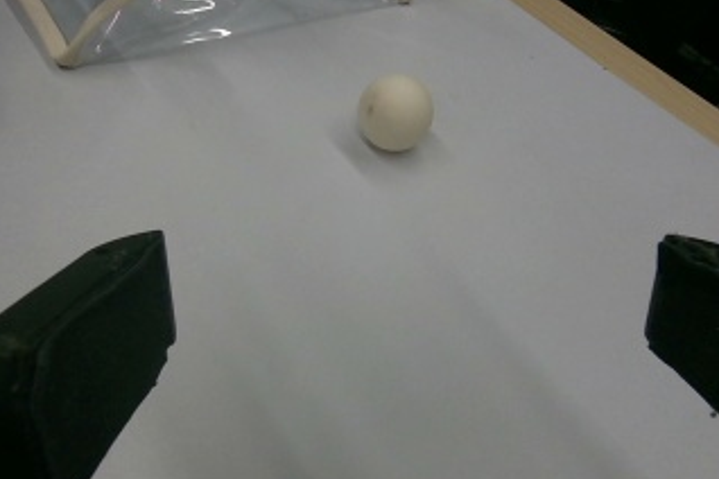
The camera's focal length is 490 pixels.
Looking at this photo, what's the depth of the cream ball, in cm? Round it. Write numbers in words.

Twenty-four centimetres.

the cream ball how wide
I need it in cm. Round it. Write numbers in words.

Four centimetres.

